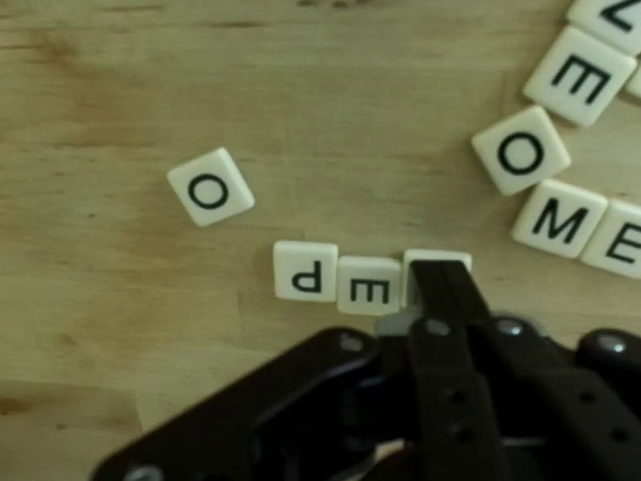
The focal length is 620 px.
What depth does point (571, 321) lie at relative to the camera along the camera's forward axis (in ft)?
0.594

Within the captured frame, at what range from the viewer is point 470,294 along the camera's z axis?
0.475 feet

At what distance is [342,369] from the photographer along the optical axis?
111 millimetres

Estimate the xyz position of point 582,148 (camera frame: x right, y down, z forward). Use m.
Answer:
(0.066, -0.023, 0.155)

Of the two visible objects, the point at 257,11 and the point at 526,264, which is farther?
the point at 526,264

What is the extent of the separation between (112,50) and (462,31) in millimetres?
88

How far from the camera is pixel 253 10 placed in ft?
0.490

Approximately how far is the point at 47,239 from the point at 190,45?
81 mm

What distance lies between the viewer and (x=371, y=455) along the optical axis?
0.125 meters

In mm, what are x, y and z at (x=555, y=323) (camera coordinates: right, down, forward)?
(69, 24, 182)

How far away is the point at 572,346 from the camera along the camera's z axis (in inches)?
7.29

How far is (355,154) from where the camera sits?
0.540 feet

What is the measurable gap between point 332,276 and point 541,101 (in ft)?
0.241

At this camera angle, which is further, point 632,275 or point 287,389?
point 632,275

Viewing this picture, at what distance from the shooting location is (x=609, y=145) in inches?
6.05

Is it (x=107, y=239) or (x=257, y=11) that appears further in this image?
(x=107, y=239)

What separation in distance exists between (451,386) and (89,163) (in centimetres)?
12.5

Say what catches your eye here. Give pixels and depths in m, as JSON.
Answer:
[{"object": "end tile", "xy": [438, 253], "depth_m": 0.175}]
